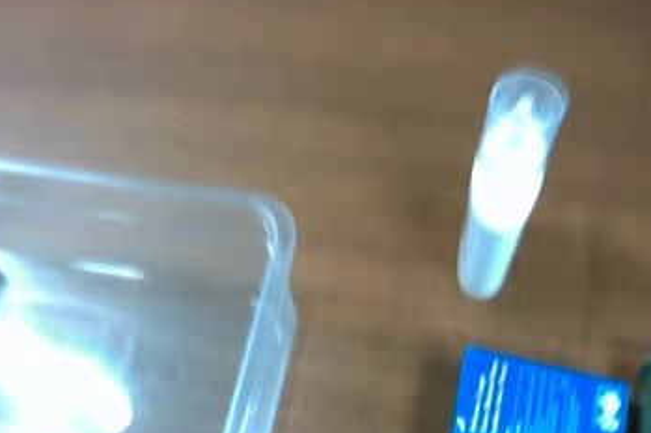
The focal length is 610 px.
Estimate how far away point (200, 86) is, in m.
0.426
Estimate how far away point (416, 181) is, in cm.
38.4
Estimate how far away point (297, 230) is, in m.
0.370
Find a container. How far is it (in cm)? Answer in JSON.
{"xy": [110, 331], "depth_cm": 34.6}
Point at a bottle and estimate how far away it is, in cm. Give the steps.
Pixel: (528, 96)
Edges: (473, 173), (537, 194)
Apparent span = sqrt((537 - 473)^2 + (194 - 173)^2) = 67 px
Real span: about 2.9 cm
Distance from the camera = focal length * real span / apparent span = 610 * 2.9 / 67 = 26.4 cm
